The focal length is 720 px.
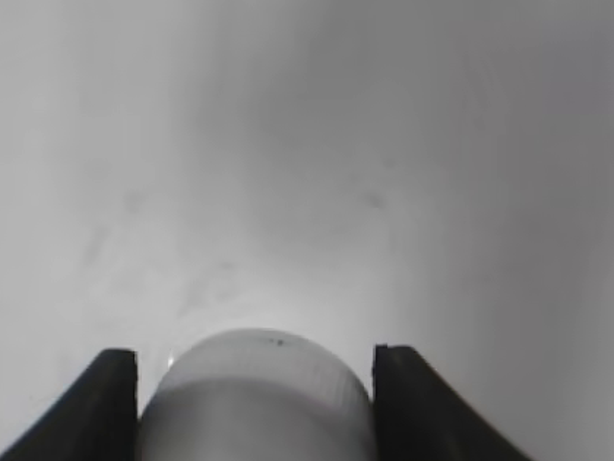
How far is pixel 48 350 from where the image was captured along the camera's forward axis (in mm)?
178

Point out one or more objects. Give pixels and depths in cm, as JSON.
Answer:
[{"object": "cap", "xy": [256, 452], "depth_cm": 10.6}]

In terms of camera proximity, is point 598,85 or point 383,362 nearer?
point 383,362

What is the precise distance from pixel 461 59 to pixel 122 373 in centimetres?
9.9

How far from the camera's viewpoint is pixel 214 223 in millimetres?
168

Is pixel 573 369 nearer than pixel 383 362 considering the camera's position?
No

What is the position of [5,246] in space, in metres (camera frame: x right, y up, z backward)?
(-0.074, -0.004, -0.172)

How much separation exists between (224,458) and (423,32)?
98mm

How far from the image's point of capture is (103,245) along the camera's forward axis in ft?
0.561

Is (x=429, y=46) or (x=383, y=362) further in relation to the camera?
(x=429, y=46)

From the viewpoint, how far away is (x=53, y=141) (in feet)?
0.545

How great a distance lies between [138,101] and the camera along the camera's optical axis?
0.535 ft

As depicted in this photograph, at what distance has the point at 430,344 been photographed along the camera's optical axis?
6.75 inches

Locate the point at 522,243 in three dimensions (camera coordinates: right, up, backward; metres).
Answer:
(0.048, -0.003, -0.165)

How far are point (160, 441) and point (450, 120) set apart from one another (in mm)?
94

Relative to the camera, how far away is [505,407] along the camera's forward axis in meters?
0.174

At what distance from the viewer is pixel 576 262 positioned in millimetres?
165

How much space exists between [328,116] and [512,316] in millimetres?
63
